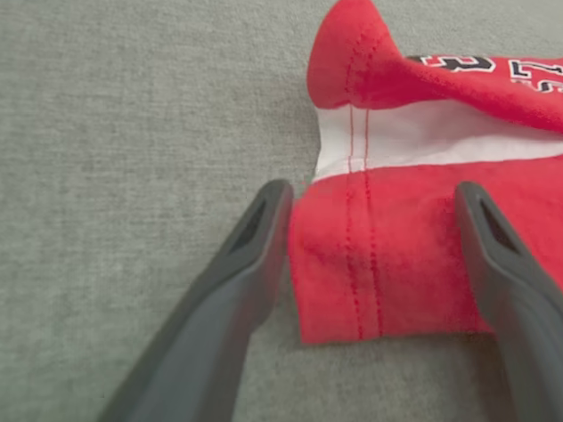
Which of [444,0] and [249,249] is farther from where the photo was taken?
[444,0]

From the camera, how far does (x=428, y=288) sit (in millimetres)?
105

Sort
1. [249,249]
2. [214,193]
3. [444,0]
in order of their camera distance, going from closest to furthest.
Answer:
[249,249] → [214,193] → [444,0]

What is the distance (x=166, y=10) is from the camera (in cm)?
17.0

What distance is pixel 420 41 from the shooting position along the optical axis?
0.198 meters

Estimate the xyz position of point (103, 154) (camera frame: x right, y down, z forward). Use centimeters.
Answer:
(-4.8, -1.6, 13.2)

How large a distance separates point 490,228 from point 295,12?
0.467 feet

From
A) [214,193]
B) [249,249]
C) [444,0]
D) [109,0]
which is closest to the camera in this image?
[249,249]

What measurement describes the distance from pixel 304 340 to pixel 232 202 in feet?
0.144

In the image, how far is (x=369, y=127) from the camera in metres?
0.136

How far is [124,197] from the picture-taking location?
0.413ft

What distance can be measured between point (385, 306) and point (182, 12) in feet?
0.439

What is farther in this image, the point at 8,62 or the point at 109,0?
the point at 109,0

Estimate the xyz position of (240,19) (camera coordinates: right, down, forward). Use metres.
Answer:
(-0.017, -0.077, 0.177)

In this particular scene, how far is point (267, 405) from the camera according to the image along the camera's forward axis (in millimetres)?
106

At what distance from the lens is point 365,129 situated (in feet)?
0.449

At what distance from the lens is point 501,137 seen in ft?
0.413

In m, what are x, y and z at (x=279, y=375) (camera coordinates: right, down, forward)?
(0.000, 0.039, 0.110)

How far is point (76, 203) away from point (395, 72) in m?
0.091

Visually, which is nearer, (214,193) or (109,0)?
(214,193)

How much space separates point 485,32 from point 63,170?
0.212 metres

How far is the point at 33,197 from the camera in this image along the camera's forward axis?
12.2 centimetres

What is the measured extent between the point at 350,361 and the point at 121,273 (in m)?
0.059
